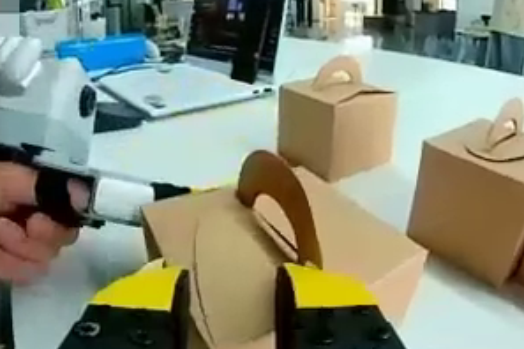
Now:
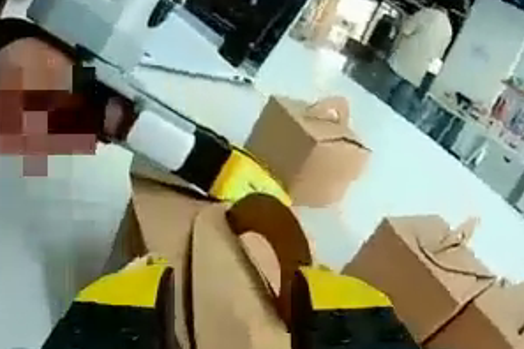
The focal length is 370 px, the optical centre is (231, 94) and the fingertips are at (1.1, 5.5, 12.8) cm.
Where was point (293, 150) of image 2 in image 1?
[320, 127]
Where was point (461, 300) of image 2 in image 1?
out of view
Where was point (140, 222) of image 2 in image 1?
[153, 231]
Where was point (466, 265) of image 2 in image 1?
out of view
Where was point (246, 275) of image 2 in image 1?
[263, 249]
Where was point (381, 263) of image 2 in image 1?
[439, 186]
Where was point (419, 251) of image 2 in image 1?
[469, 155]
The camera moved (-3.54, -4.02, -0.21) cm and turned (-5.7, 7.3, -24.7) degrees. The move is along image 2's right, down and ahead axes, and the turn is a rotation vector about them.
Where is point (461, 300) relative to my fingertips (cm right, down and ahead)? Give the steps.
Same point in image 1: out of view, so can't triangulate
Depth by eye ≈ 19.2 cm
Right of the camera ≈ 16.0 cm
Down from the camera ≈ 14.4 cm
From the fingertips = (right, down, depth) − fingertips = (16.0, 14.4, 19.2) − (1.1, 5.5, 12.8) = (14.9, 8.9, 6.4) cm
Is that point where the fingertips would close? no
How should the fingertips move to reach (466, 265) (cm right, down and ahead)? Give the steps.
Same point in image 1: out of view, so can't triangulate
Depth by eye ≈ 22.8 cm
Right of the camera ≈ 18.7 cm
Down from the camera ≈ 13.6 cm
From the fingertips = (right, down, depth) − fingertips = (18.7, 13.6, 22.8) − (1.1, 5.5, 12.8) = (17.6, 8.1, 10.0) cm
Is that point where the fingertips would close? no
